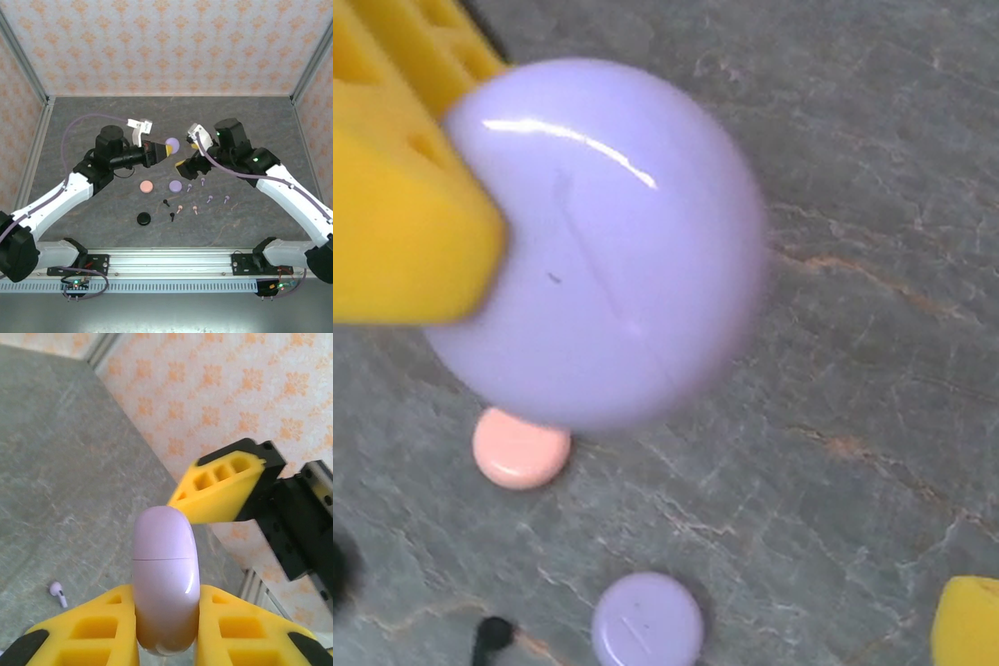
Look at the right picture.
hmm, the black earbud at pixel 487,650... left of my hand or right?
Left.
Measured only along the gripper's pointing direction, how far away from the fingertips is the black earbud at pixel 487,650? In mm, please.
Approx. 158 mm.
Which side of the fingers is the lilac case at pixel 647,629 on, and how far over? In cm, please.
Right: 1.5 cm.
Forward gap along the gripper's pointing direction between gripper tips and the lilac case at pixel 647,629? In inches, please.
Approx. 5.9 in.
